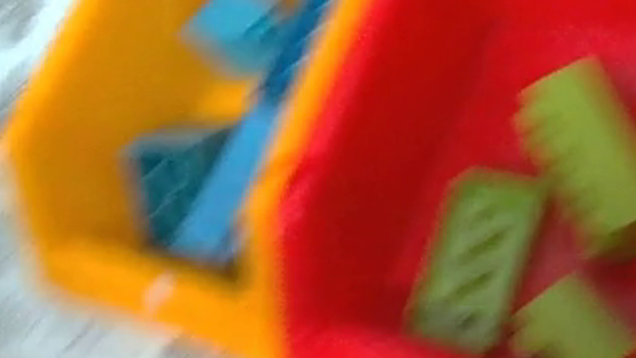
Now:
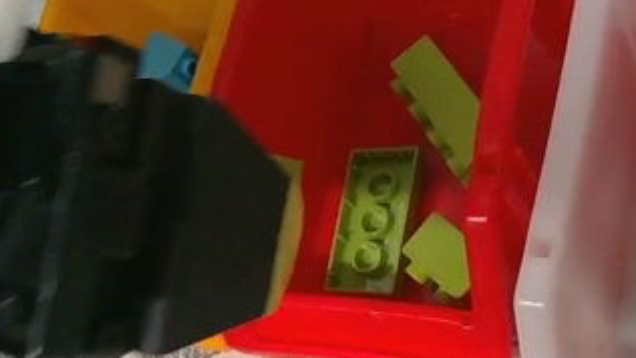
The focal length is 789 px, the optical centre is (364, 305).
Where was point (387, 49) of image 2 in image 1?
[507, 62]
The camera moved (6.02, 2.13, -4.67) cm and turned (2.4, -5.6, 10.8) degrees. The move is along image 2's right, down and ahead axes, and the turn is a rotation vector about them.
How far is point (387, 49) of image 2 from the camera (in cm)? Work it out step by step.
In image 1: (507, 62)
Lens distortion: small
With the camera's turn undone = (507, 62) rotated by (-2.4, 5.6, -10.8) degrees = (540, 63)
Parallax in x = 540 - 387 = 153 px
Pixels from centre = 540 - 364 = 176 px
Depth = (focal length × move right - pixels from centre × move ahead) / parallax = (789 × 6.02 - 176 × (-4.67)) / 153 = (4749.78 - (-821.92)) / 153 = 5571.7 / 153 = 36.4 cm
